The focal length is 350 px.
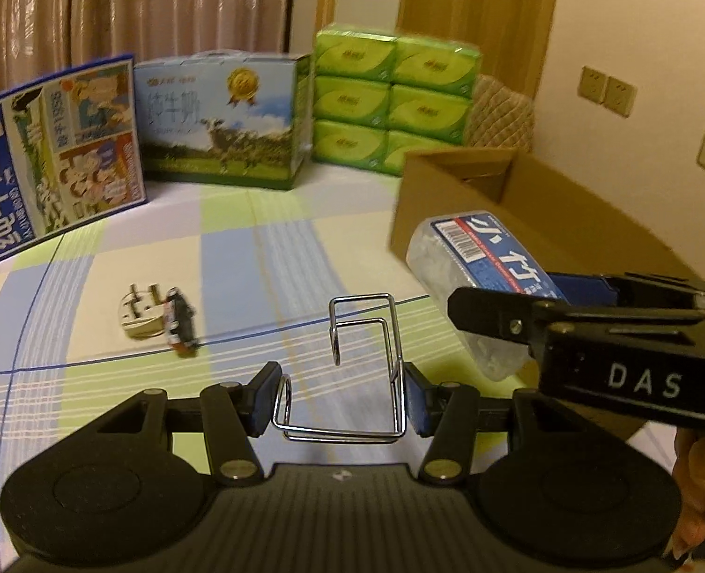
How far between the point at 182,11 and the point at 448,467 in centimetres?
149.7

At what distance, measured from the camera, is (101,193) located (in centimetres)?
38.3

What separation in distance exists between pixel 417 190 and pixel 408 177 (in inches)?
0.73

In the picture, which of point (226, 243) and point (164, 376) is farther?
point (226, 243)

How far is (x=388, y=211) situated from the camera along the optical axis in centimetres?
50.0

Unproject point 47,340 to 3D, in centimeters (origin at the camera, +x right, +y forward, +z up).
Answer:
(-30.4, 24.6, -5.6)

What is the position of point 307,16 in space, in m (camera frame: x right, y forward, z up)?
(-0.144, 0.927, 0.924)

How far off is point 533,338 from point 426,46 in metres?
0.512

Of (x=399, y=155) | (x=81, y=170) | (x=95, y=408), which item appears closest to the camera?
(x=95, y=408)

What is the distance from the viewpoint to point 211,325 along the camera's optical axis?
303 mm

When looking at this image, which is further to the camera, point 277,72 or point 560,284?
point 277,72

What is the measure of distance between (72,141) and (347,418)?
45.9 centimetres

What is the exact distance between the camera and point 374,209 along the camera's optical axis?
0.499 meters

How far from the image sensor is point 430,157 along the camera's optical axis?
0.356m

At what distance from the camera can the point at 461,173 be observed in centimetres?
39.7

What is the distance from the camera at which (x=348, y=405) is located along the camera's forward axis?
0.859 ft

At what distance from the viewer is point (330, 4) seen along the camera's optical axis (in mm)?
757
